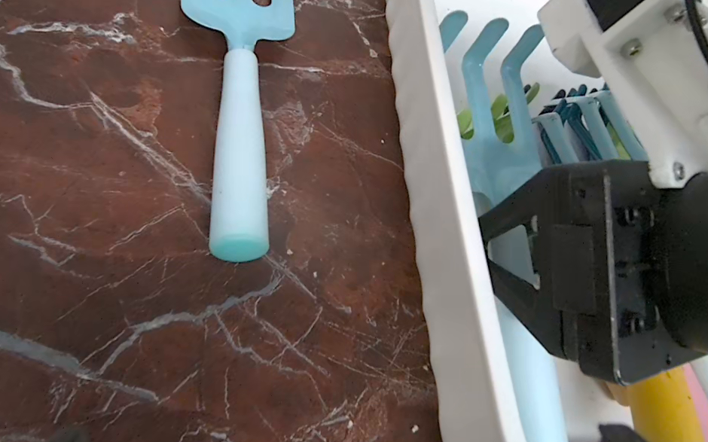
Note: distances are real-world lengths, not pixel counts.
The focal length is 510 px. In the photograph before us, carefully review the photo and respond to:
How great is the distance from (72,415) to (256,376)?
67mm

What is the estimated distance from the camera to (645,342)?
168mm

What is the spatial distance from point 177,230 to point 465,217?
0.408ft

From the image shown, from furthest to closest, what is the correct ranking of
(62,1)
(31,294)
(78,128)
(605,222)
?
(62,1)
(78,128)
(31,294)
(605,222)

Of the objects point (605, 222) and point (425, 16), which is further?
point (425, 16)

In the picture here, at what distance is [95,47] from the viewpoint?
242mm

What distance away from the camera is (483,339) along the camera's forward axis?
0.585 ft

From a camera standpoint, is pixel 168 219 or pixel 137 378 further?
pixel 168 219

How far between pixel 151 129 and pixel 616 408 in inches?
10.56

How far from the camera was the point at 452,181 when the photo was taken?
200 mm

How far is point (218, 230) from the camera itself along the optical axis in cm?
21.2

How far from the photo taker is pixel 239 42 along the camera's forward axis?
0.847 feet

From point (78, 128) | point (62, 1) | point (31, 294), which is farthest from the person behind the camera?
point (62, 1)

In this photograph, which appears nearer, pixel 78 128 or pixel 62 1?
pixel 78 128

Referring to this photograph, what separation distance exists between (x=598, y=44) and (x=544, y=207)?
0.061m

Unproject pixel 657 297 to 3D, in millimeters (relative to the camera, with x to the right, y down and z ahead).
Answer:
(98, 22, 170)

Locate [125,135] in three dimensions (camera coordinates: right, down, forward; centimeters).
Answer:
(-10.7, -3.8, 23.1)

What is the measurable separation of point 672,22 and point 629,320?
0.096m

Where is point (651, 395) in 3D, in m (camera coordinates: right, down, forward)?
(0.127, 0.069, 0.229)

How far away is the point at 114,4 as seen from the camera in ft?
0.838

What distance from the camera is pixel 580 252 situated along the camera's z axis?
16.6 centimetres

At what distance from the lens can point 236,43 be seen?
258 mm

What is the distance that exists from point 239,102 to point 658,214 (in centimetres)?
17.8
